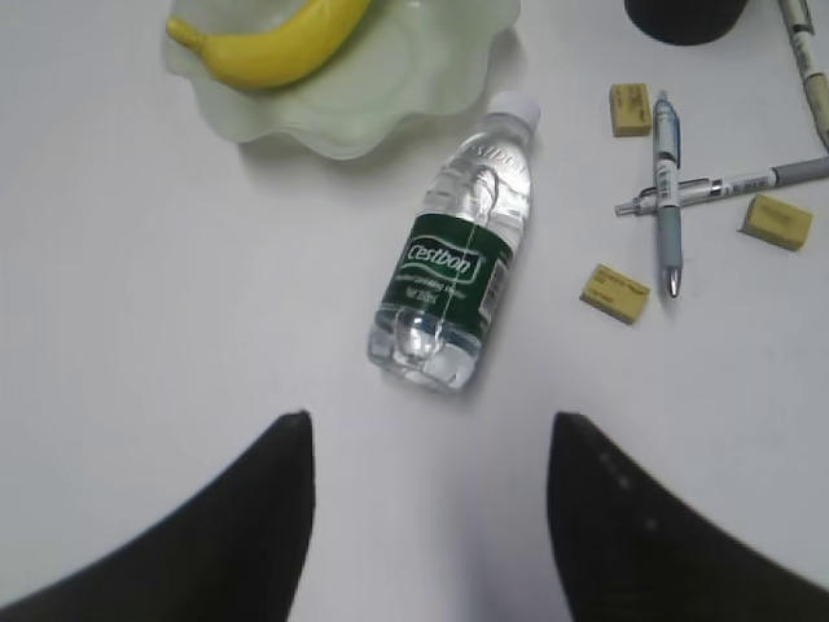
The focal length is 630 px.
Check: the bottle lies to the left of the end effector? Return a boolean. false
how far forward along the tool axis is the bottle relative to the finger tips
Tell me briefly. The bottle is 8.2in ahead.
